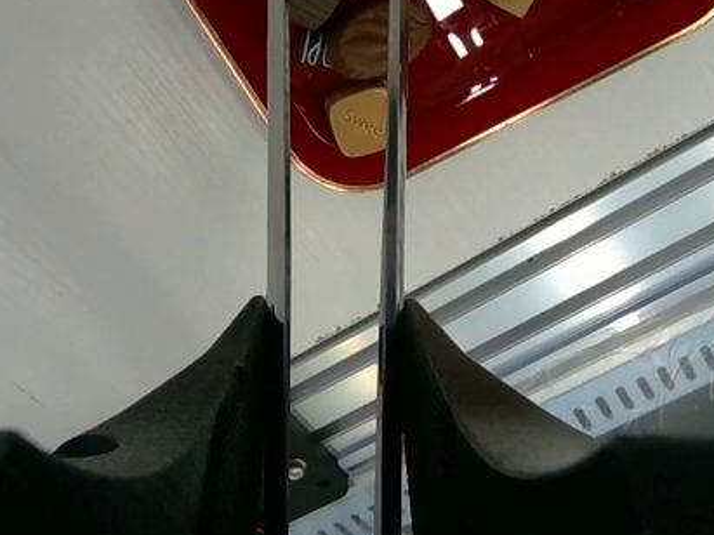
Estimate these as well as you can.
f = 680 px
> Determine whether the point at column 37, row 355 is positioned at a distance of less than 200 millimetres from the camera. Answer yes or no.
no
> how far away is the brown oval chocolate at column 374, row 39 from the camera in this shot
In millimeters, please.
216 millimetres
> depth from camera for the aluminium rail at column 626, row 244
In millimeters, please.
289 millimetres
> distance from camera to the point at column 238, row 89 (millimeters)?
245 millimetres
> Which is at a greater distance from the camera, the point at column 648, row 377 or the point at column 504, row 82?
the point at column 648, row 377
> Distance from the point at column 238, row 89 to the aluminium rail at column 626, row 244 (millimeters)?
172 millimetres
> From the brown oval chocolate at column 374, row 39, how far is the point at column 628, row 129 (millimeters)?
111 millimetres
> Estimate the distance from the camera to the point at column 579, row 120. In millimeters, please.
258 millimetres
